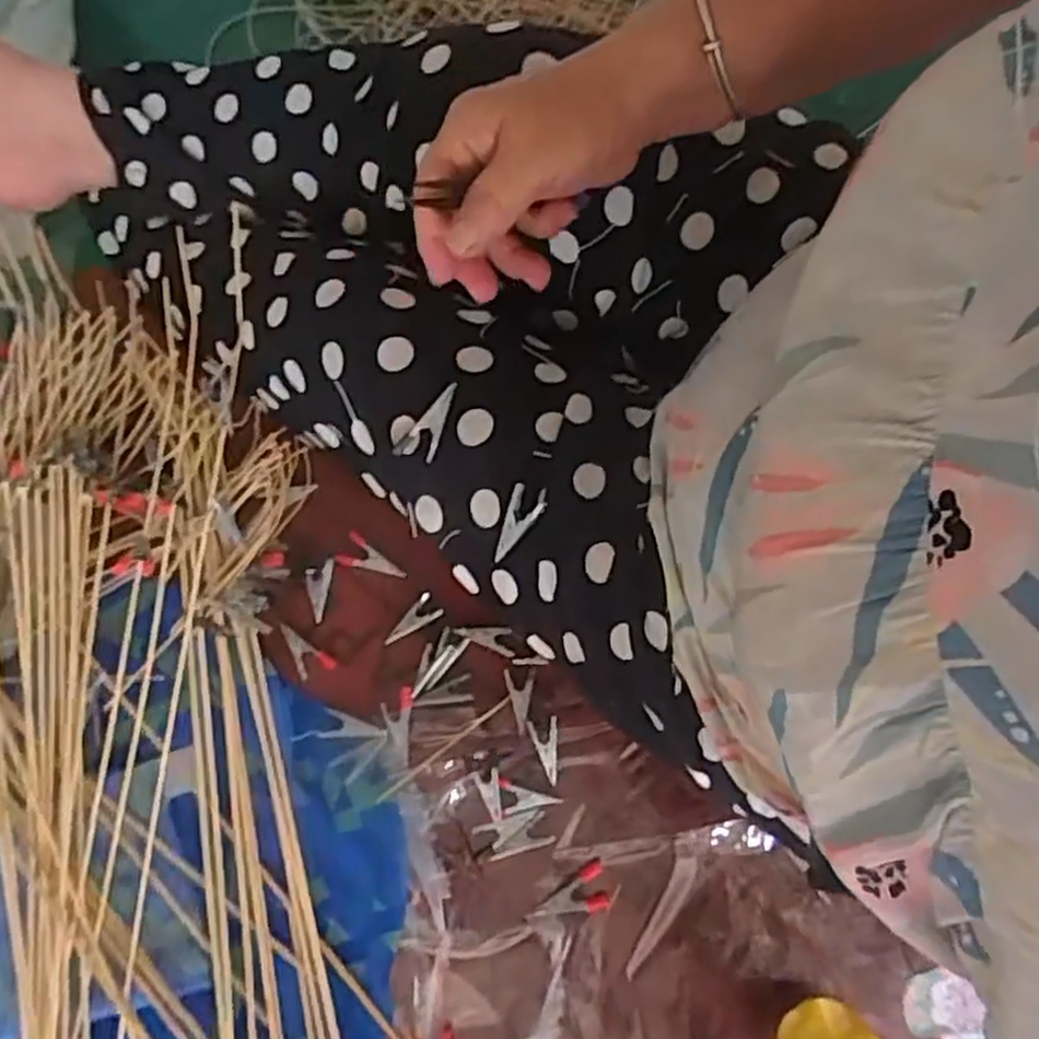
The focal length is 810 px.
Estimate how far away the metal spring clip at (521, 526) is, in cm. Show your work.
Edge pixels: (520, 484), (495, 562)
Real size ≈ 4.2 cm
Size in pixels = √((520 − 495)² + (562 − 484)²) = 82 px
Distance from the camera = focal length × real size / size in pixels = 810 × 4.2 / 82 = 41.5 cm
